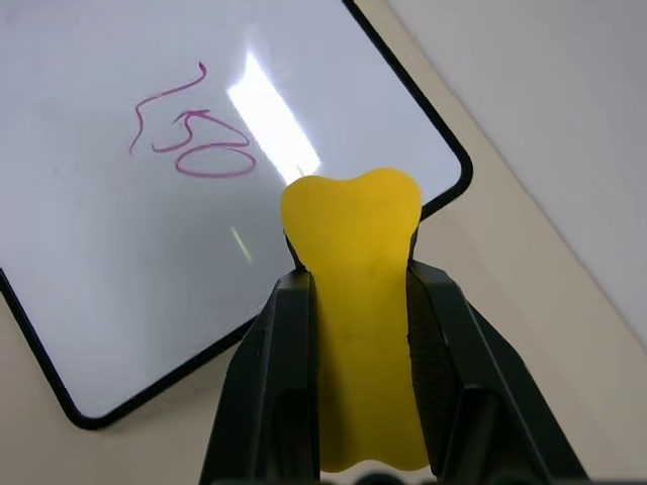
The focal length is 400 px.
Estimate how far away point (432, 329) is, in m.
0.072
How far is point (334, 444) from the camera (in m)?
0.086
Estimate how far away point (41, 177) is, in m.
0.175
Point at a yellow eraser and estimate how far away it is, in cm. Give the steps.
Location: (353, 232)
Edges: (350, 179), (357, 462)
Apparent span = √((357 − 350)² + (462 − 179)²) = 283 px
Real span ≈ 6.4 cm
Depth = focal length × real span ÷ apparent span = 400 × 6.4 ÷ 283 = 9.0 cm
